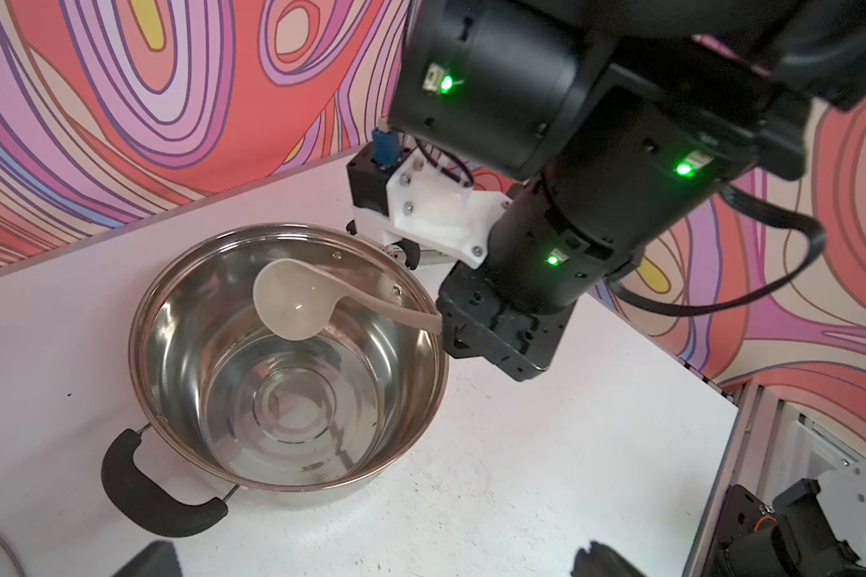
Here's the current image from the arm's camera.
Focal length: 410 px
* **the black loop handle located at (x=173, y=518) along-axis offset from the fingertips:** 113 mm
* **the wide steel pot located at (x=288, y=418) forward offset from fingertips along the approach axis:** 284 mm
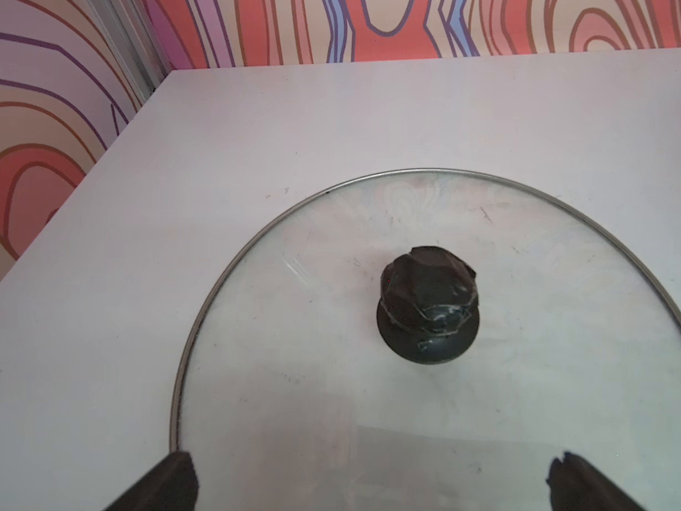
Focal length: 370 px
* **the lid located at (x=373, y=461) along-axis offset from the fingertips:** 43 mm
